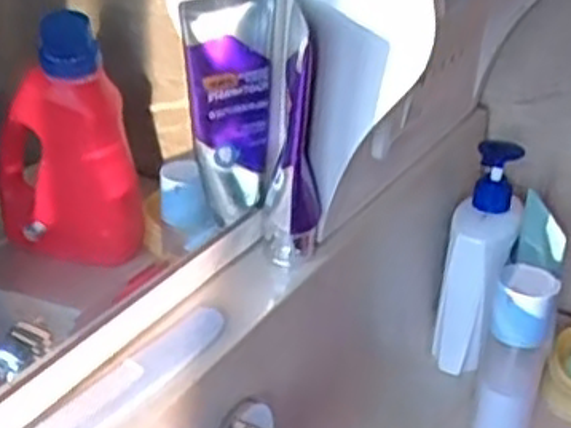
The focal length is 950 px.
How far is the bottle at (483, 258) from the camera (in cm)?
78.3
